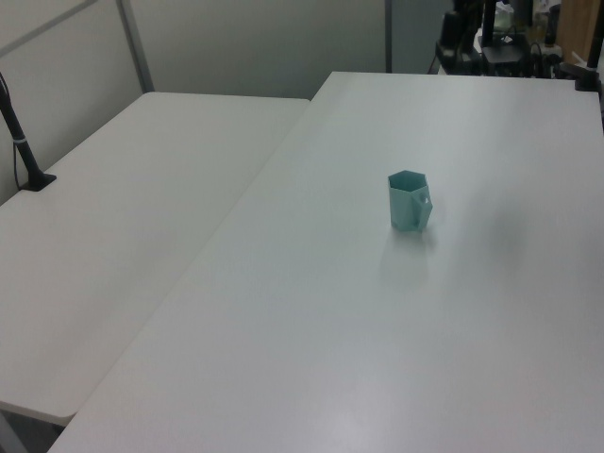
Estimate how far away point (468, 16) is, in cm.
101.7
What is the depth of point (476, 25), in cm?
106.8
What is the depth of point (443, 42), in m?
1.01
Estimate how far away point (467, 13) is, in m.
1.02
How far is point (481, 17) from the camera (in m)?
1.09
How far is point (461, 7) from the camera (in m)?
1.00
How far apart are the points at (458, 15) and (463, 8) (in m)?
0.03
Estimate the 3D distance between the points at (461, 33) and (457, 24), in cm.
3.6
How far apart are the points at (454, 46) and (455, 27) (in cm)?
3.3
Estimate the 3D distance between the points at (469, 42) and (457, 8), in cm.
11.7
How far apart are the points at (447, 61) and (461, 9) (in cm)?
9.0
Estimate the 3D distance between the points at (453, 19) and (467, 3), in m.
0.04
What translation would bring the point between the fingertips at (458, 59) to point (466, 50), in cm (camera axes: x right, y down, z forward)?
2.4, -2.6, 2.6
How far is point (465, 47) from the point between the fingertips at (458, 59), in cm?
4.5
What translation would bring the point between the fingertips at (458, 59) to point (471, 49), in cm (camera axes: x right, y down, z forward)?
3.1, -2.6, 2.0
